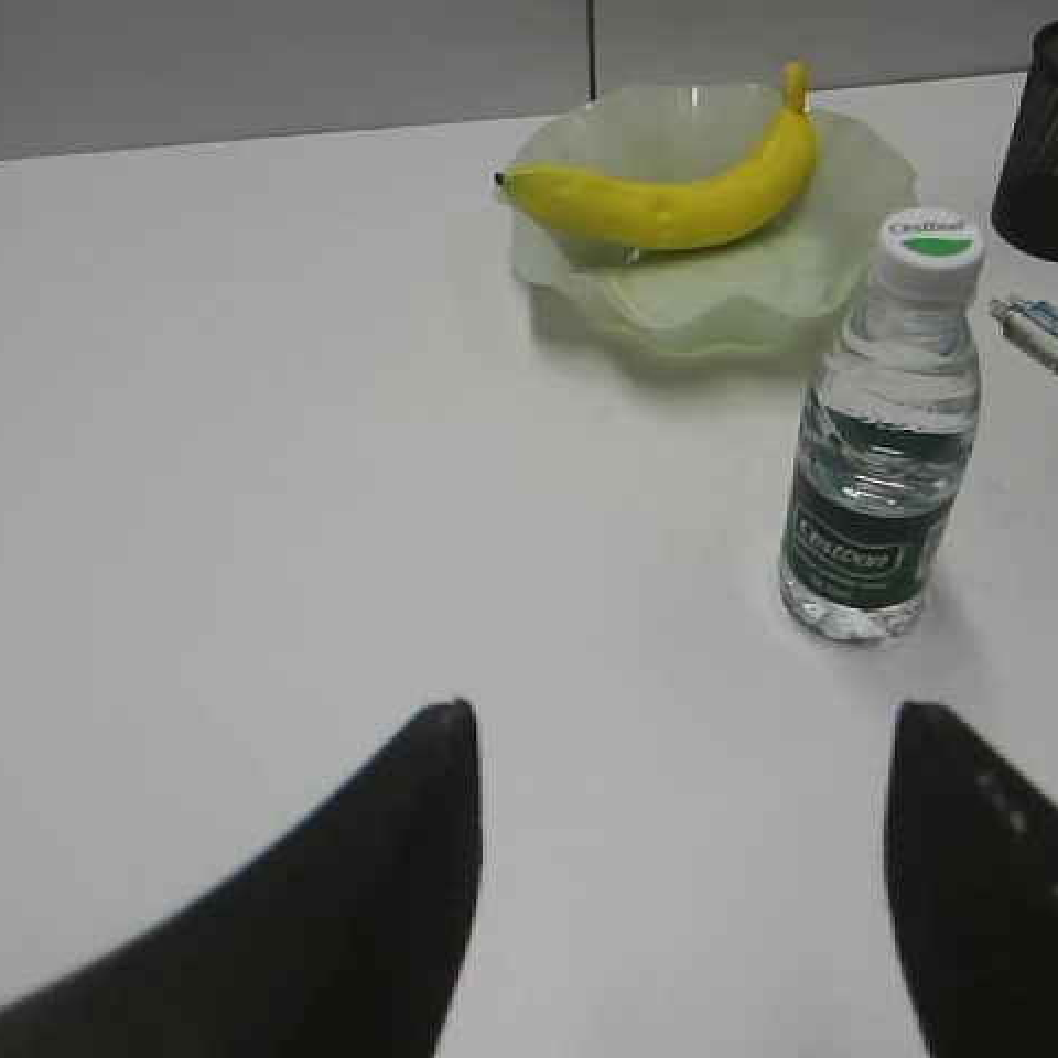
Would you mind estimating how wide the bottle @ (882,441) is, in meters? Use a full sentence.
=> Edge to edge, the bottle @ (882,441) spans 0.056 meters.
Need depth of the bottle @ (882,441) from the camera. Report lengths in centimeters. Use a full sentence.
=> From where the picture was taken, the bottle @ (882,441) is about 34.1 centimeters away.
